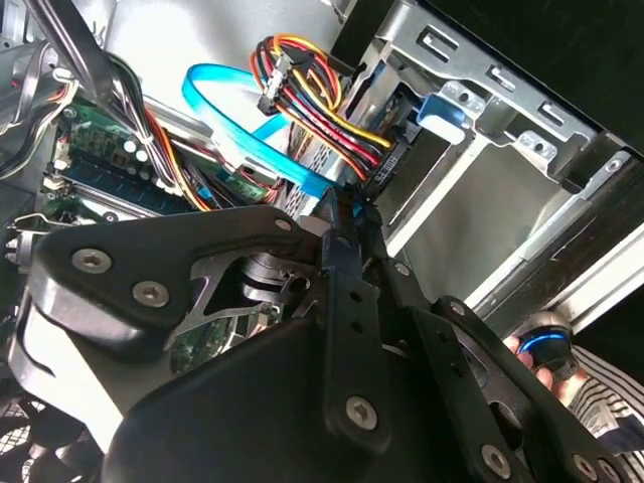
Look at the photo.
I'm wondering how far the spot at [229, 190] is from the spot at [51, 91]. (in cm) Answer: Just about 11.7 centimetres.
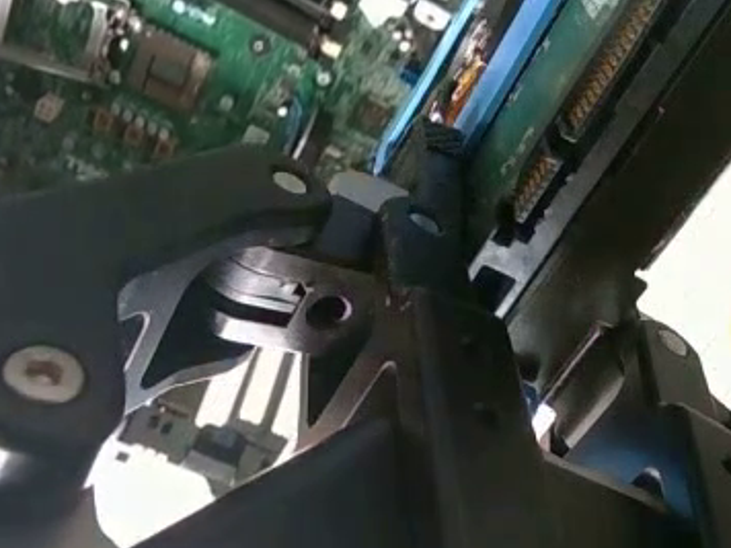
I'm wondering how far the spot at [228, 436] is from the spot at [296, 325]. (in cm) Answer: Just about 34.3 centimetres.
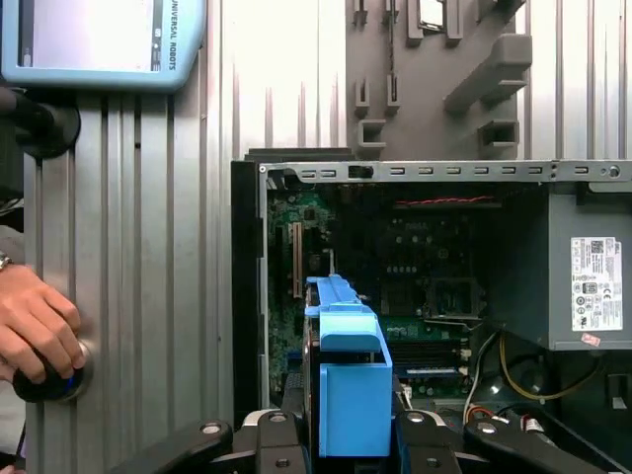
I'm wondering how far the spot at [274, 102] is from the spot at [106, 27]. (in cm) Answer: Just about 20.5 centimetres.
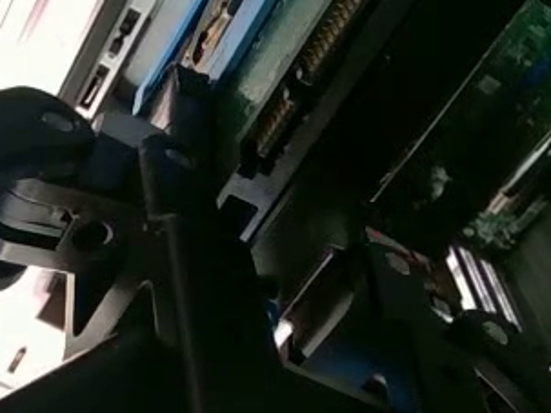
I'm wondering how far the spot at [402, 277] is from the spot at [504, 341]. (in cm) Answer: Just about 1.9 centimetres.
